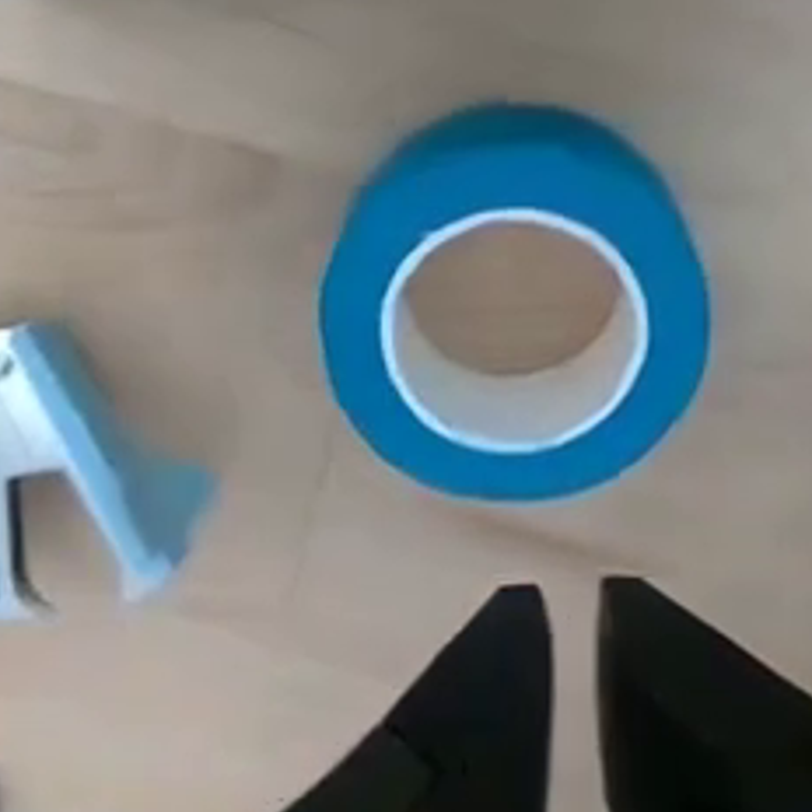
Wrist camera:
How much jaw opening does the light blue roll require?
A. 6.0 cm
B. 12.8 cm
C. 2.8 cm
A. 6.0 cm
From this vantage point, how far off is the light blue roll?
A. 41.4 cm
B. 4.1 cm
C. 19.2 cm
D. 8.9 cm
C. 19.2 cm
